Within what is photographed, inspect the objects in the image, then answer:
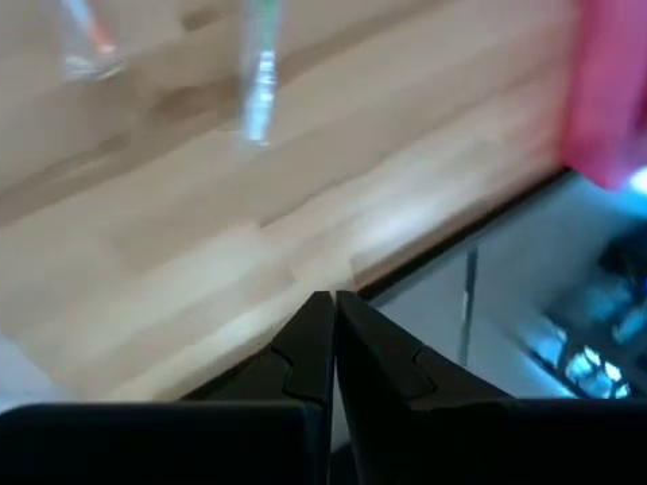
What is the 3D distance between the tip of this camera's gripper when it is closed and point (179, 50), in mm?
193

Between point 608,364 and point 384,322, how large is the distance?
10.982 feet

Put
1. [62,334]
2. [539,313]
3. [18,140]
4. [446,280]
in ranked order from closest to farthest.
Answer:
[18,140] < [62,334] < [446,280] < [539,313]

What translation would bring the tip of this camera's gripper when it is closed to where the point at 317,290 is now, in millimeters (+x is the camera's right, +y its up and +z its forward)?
(-11, -26, 292)

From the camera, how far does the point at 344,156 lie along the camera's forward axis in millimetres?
337

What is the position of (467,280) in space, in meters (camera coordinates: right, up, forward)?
(0.692, -0.185, 2.163)

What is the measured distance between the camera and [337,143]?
1.070 ft

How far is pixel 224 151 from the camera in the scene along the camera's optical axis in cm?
28.0

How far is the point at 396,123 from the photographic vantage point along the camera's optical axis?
1.140ft

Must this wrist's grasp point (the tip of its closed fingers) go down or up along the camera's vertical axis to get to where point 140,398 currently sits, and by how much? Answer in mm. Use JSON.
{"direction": "down", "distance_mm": 111}

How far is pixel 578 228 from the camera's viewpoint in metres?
2.546

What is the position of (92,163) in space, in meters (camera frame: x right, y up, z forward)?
(-0.130, 0.044, 0.239)

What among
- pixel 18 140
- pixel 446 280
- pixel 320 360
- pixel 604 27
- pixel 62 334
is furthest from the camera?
pixel 446 280

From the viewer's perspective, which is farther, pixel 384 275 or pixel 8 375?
pixel 384 275

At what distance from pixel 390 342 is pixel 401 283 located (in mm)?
375

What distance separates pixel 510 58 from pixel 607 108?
11.8 centimetres

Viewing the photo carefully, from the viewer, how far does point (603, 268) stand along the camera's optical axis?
2.990 meters

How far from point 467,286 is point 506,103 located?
1.895 metres

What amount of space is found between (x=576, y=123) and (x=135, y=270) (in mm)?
441

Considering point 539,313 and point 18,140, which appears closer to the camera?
point 18,140

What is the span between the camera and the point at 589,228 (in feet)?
8.626

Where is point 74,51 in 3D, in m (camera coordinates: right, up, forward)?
(-0.122, 0.094, 0.207)

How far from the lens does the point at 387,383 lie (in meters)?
0.067

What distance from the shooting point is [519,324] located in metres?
2.798

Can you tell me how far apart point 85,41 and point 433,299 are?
6.580 ft

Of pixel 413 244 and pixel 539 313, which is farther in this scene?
pixel 539 313

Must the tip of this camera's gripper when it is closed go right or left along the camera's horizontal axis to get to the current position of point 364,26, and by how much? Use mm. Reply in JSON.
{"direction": "right", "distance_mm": 22}
